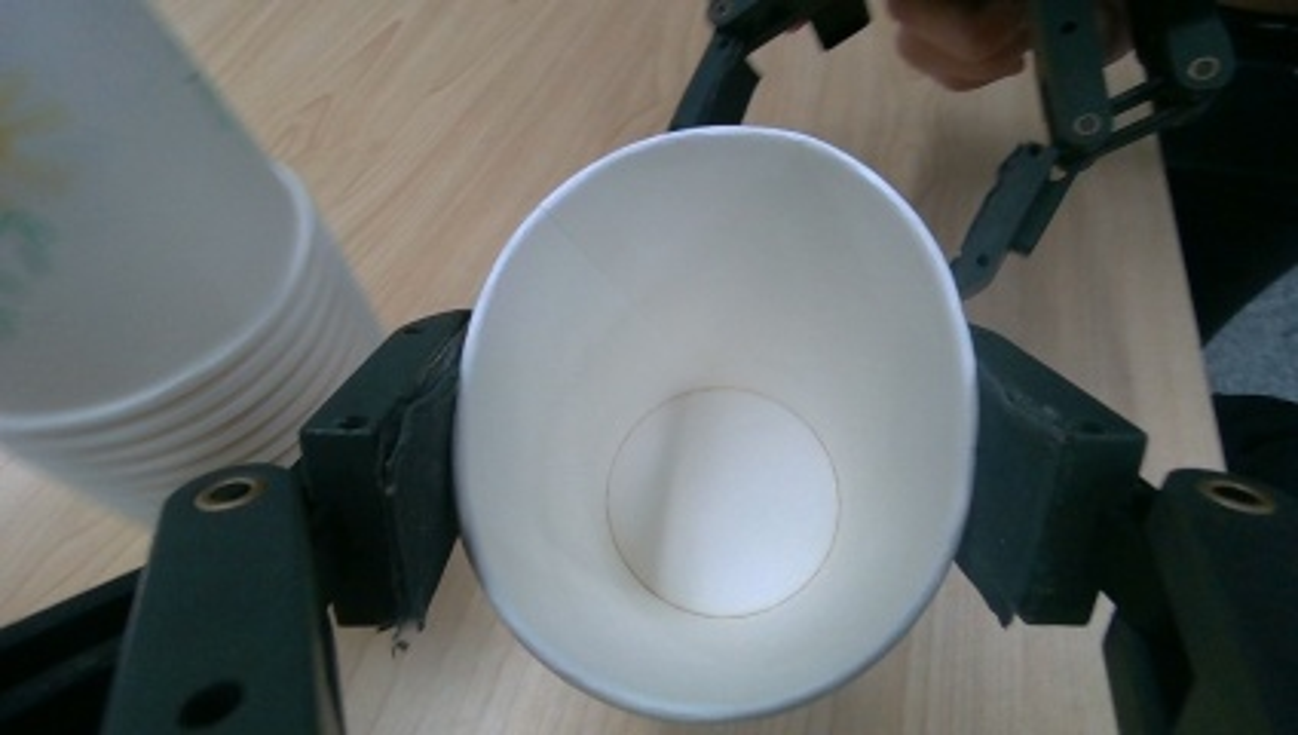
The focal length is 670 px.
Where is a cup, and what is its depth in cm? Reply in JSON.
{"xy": [717, 408], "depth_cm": 12.1}
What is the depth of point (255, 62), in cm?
34.5
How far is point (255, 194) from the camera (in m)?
0.12
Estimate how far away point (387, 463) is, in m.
0.07
